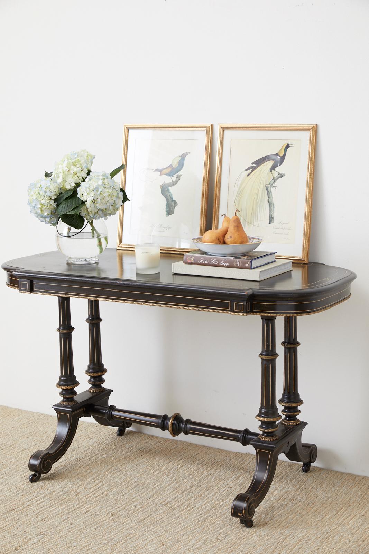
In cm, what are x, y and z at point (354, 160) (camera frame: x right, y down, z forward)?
(66, -46, 234)

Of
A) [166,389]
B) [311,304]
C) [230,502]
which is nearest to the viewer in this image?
[311,304]

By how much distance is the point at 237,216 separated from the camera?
2160 mm

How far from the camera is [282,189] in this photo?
7.91 feet

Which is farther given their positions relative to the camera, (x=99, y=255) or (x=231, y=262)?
(x=99, y=255)

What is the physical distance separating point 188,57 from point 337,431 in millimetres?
1725

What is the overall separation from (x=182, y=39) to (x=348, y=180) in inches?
37.6

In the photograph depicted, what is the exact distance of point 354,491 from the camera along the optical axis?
92.4 inches

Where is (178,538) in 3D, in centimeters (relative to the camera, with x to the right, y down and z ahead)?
(-2, 89, 202)

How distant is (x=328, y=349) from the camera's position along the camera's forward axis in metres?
2.50

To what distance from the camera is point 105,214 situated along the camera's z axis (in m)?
2.28

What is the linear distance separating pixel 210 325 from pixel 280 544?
1007mm

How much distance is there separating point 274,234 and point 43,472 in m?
1.36

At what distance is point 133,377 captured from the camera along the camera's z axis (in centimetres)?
294

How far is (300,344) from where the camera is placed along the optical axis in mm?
2490

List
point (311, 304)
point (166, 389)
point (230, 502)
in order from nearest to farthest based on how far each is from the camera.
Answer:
point (311, 304) → point (230, 502) → point (166, 389)

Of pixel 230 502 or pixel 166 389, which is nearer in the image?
pixel 230 502

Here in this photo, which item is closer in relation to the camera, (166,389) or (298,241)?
(298,241)

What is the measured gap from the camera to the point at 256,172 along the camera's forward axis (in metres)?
2.45

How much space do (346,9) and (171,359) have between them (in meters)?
1.66

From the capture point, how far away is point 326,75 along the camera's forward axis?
234 cm

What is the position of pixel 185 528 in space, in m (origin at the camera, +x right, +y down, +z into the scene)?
(0.00, 0.88, 2.08)

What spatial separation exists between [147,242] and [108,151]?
0.51 meters
